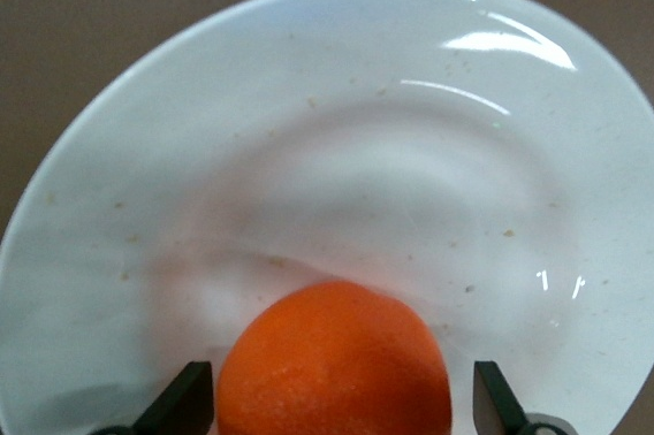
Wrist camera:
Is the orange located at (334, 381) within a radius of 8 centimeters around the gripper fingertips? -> Yes
